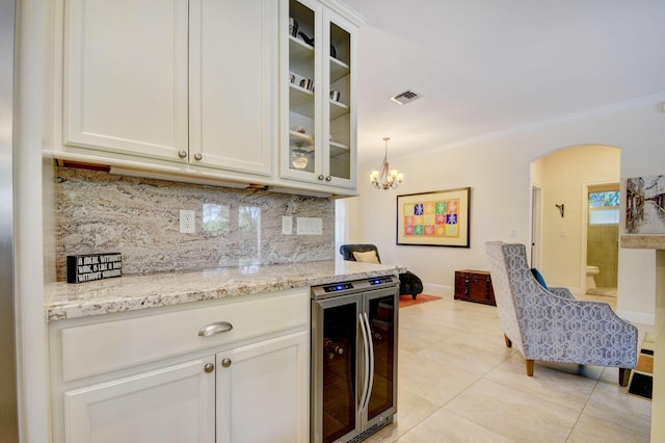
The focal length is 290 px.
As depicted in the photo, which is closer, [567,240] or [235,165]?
[235,165]

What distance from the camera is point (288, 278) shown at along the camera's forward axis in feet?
4.13

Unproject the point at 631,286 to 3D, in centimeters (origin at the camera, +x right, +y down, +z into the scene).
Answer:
(354, 77, 345)

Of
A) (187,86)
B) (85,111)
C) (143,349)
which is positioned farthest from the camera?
(187,86)

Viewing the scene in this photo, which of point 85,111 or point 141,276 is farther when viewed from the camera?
point 141,276

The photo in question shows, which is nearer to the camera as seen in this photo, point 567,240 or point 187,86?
point 187,86

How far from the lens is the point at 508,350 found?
2.69 meters

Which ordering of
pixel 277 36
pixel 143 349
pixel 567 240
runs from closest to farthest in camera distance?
pixel 143 349, pixel 277 36, pixel 567 240

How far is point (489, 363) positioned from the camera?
8.03 ft

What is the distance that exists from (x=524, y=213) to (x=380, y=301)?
3763 mm

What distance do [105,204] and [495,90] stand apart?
3618mm

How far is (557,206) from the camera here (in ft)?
17.6

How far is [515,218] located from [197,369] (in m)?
4.66

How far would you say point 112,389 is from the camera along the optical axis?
867 mm

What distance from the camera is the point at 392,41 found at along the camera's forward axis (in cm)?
236

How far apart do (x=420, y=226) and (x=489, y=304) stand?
180 centimetres

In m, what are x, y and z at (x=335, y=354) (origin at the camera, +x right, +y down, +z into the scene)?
(0.01, 0.64, 1.40)

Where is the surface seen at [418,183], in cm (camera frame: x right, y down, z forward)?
(165, -73, 561)

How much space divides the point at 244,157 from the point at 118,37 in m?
0.65

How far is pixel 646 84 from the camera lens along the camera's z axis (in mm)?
3035

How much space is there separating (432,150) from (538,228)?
7.84 feet

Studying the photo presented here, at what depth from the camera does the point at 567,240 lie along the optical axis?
17.1ft

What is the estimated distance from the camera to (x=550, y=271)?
5.38 metres
